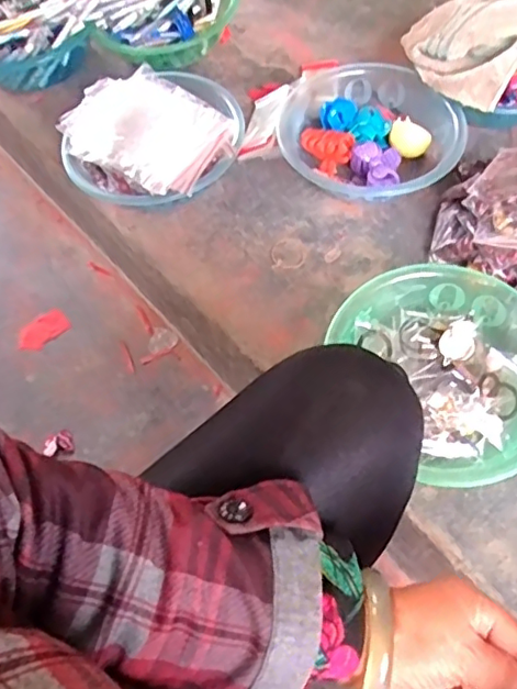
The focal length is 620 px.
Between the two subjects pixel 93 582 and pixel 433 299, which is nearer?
pixel 93 582

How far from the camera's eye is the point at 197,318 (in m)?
0.778

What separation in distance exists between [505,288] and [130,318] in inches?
22.32

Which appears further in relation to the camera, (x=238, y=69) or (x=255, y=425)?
(x=238, y=69)

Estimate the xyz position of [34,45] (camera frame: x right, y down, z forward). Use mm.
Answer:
(-318, -424, 867)

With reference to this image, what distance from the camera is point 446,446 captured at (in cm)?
62.7

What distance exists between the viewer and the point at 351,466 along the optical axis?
1.287 feet

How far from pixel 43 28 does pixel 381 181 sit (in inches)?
21.01

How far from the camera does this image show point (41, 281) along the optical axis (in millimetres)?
1035

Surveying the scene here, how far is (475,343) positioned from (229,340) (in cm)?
28.2

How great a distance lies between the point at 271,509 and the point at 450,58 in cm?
66.4

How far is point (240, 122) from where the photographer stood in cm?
79.8

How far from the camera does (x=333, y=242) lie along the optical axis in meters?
0.777

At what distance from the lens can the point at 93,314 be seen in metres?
0.997

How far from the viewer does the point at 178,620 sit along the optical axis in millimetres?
314

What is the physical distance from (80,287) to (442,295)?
23.85 inches

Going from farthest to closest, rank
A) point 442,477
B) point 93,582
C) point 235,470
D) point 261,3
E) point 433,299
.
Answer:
1. point 261,3
2. point 433,299
3. point 442,477
4. point 235,470
5. point 93,582

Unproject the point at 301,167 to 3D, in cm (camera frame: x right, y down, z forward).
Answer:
(5.3, -22.0, 75.7)

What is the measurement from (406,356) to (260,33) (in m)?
0.633

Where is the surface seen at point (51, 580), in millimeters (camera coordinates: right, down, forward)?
(-98, 112, 301)

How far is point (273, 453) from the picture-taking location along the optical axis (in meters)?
0.395

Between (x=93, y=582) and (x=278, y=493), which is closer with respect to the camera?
(x=93, y=582)

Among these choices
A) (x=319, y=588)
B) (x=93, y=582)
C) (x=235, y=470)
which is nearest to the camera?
(x=93, y=582)
